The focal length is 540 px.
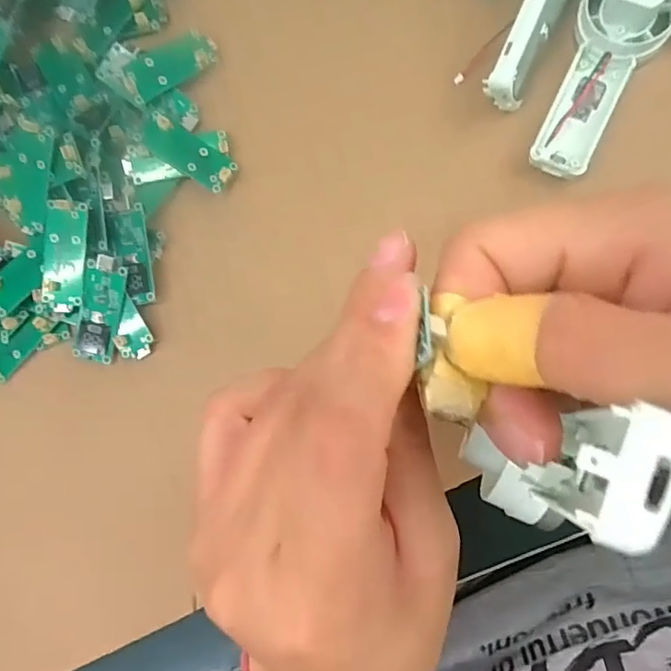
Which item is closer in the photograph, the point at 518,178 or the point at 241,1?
the point at 518,178

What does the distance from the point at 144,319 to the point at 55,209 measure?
2.50 inches

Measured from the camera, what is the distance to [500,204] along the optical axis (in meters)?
0.24

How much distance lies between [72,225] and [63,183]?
20 millimetres

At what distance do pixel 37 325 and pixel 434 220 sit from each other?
0.642ft

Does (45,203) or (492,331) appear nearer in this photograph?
(492,331)

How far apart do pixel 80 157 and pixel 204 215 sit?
59 mm

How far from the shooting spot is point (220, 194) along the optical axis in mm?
263

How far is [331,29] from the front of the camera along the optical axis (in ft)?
0.90

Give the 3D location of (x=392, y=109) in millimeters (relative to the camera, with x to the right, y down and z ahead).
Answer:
(27, -109, 260)

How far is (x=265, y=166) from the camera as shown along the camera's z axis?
0.26m

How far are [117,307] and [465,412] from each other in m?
0.19

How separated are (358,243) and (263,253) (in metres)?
0.05

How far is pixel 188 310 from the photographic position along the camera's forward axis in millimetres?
261

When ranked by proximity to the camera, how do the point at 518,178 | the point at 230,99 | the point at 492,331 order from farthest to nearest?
the point at 230,99, the point at 518,178, the point at 492,331

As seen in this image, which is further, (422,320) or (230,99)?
(230,99)

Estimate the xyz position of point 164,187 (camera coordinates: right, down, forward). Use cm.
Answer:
(-8.3, -7.2, 26.3)

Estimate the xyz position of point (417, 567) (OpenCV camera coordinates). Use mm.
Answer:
(20, 56, 131)

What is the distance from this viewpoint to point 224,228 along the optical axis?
0.26m

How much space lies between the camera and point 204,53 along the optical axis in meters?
0.27

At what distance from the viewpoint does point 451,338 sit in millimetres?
119

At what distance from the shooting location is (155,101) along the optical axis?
0.26 metres

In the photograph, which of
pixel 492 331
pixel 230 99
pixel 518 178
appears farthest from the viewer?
pixel 230 99
